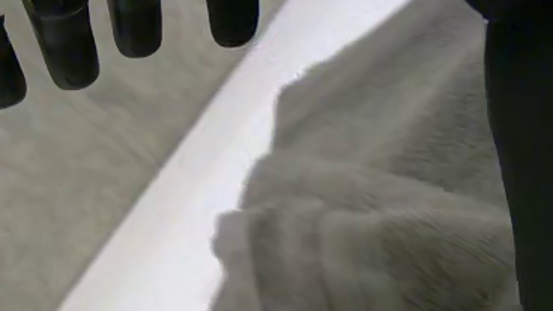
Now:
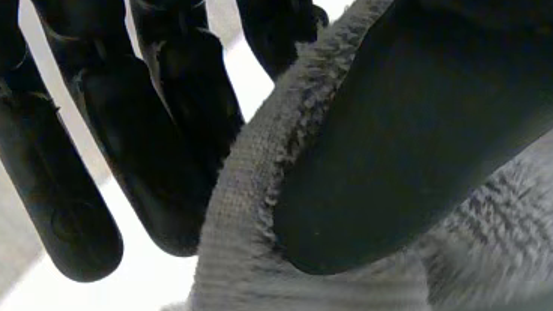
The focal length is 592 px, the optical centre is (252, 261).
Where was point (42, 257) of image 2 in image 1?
out of view
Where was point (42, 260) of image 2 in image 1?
out of view
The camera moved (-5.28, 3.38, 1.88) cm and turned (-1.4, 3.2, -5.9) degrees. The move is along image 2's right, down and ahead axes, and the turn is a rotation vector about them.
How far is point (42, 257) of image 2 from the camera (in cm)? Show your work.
In image 1: out of view, so can't triangulate
Estimated depth ≈ 67.2 cm
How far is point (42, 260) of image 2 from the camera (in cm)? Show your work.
In image 1: out of view, so can't triangulate
Estimated depth ≈ 66.5 cm
